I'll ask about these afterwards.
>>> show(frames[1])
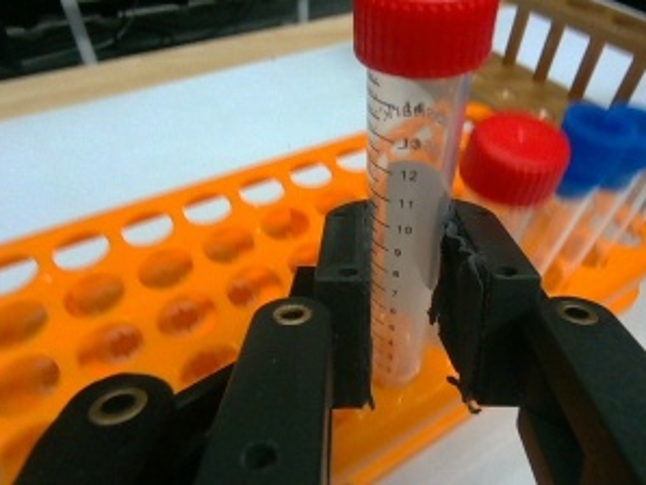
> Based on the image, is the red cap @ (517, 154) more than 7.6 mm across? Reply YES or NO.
YES
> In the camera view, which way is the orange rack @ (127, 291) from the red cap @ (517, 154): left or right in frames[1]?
left
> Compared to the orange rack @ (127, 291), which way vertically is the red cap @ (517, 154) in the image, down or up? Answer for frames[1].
up
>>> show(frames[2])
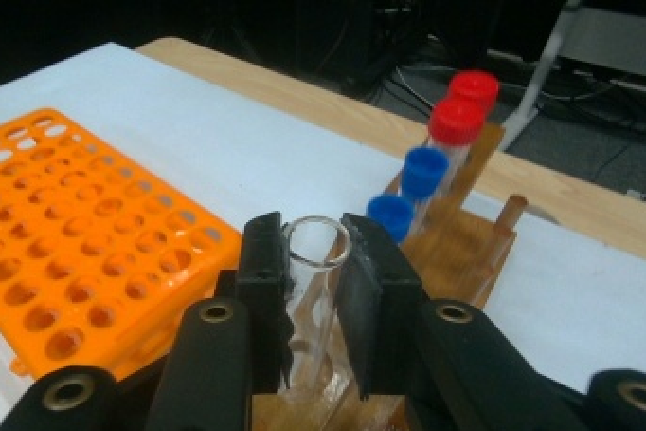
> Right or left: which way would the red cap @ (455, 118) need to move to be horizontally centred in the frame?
left
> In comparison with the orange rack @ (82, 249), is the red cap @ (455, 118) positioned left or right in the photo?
right
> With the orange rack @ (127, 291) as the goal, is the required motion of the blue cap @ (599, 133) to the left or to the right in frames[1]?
left
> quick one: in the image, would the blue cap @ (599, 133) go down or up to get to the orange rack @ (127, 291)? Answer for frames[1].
down
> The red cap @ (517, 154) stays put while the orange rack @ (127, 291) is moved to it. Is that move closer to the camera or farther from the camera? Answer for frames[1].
closer
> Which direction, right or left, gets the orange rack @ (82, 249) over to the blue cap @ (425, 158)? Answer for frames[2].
right
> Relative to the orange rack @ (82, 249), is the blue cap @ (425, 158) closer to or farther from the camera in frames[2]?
closer
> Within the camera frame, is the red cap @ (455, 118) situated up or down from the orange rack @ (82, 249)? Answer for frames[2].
up
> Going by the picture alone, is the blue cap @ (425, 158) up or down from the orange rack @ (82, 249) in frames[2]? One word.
up
